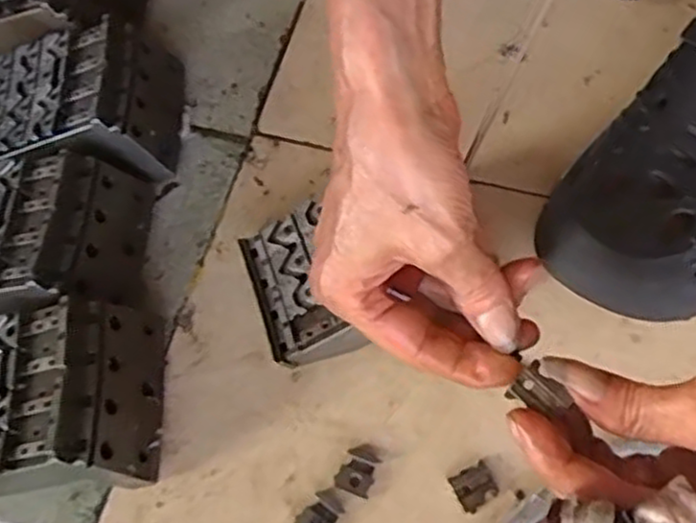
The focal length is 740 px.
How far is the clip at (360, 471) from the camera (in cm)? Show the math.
Opposite edges: (368, 444), (349, 493)
Physical span ≈ 2.8 cm
Span in the image = √((368 − 349)² + (493 − 444)²) = 53 px
Depth = focal length × physical span / span in the image = 740 × 2.8 / 53 = 39.1 cm
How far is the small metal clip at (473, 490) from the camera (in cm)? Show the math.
Opposite edges: (465, 468), (485, 504)
Physical span ≈ 2.2 cm
Span in the image = √((485 − 465)² + (504 − 468)²) = 41 px
Depth = focal length × physical span / span in the image = 740 × 2.2 / 41 = 39.7 cm
